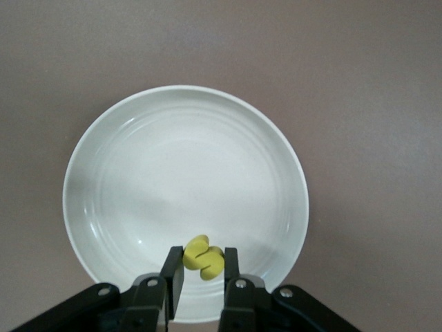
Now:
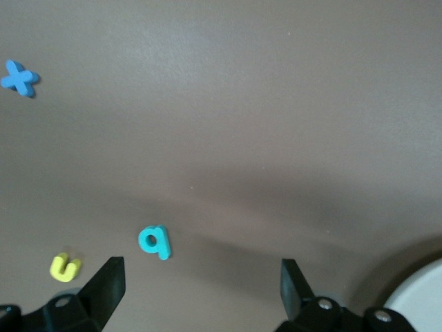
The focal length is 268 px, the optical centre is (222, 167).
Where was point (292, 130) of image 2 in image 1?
out of view
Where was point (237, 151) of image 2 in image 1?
out of view
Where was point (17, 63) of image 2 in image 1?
out of view
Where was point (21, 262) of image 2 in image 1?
out of view
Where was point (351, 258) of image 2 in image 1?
[71, 103]
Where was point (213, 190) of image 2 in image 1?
out of view
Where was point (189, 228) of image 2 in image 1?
out of view
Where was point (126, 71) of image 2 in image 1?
out of view
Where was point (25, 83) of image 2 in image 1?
out of view
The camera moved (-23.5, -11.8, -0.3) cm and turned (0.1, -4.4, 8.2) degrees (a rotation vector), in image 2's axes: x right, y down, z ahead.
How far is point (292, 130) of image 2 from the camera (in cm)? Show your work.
In image 1: out of view, so can't triangulate
Depth by eye ≈ 22.6 cm
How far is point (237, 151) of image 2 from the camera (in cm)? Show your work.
In image 1: out of view, so can't triangulate
Depth by eye ≈ 23.2 cm
